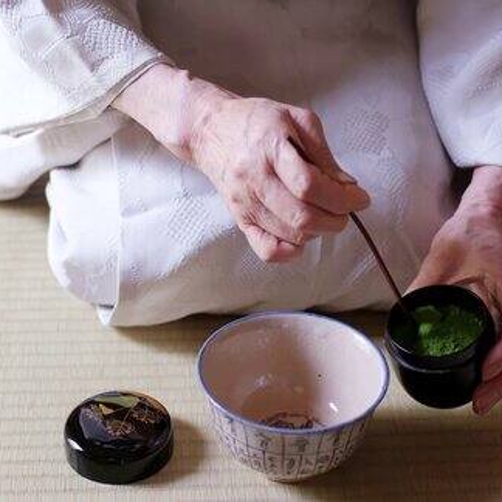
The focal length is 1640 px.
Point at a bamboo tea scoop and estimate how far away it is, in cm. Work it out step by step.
Location: (367, 240)
Opposite edges: (290, 137), (411, 316)
Size in pixels = sqrt((411 - 290)^2 + (316 - 137)^2) = 216 px
Real size: about 14.1 cm
Distance = focal length * real size / size in pixels = 1640 * 14.1 / 216 = 107.1 cm
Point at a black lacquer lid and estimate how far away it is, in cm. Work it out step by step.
Location: (118, 437)
Opposite edges: (65, 442), (172, 433)
Size in pixels = sqrt((172 - 65)^2 + (442 - 433)^2) = 107 px
Real size: about 7.1 cm
Distance = focal length * real size / size in pixels = 1640 * 7.1 / 107 = 108.8 cm
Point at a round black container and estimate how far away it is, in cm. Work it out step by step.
Location: (446, 367)
Opposite edges: (437, 406), (442, 285)
Size in pixels = sqrt((442 - 437)^2 + (406 - 285)^2) = 121 px
Real size: about 7.8 cm
Distance = focal length * real size / size in pixels = 1640 * 7.8 / 121 = 105.7 cm
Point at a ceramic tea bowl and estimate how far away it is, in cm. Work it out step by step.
Location: (292, 391)
Opposite edges: (199, 378), (380, 402)
Size in pixels = sqrt((380 - 199)^2 + (402 - 378)^2) = 183 px
Real size: about 12.4 cm
Distance = focal length * real size / size in pixels = 1640 * 12.4 / 183 = 111.1 cm
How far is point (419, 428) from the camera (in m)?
1.130
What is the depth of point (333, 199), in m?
1.017
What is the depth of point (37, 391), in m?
1.158
